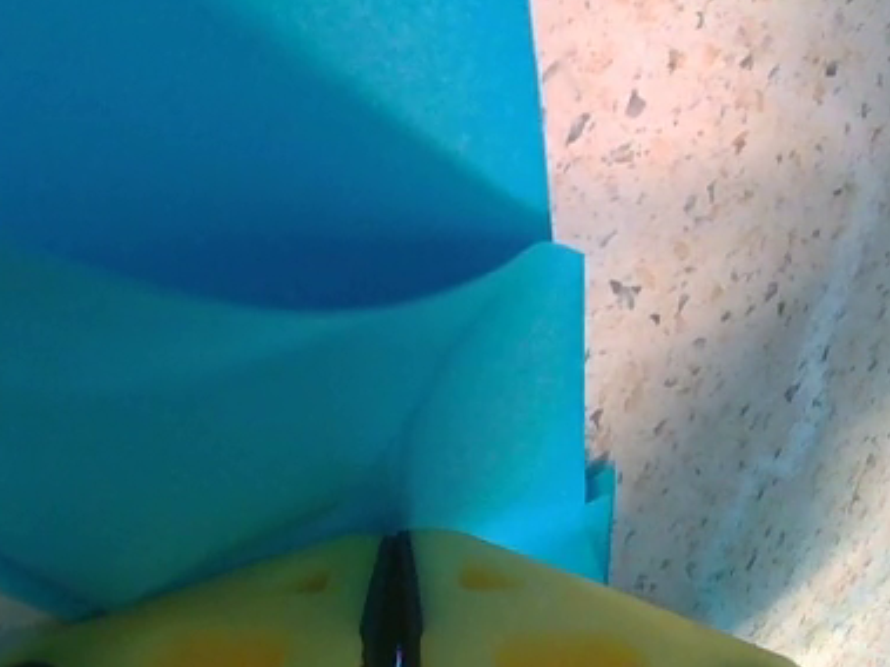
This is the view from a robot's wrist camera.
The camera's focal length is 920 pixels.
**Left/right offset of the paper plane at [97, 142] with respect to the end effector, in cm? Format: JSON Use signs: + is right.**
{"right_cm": -1.9}

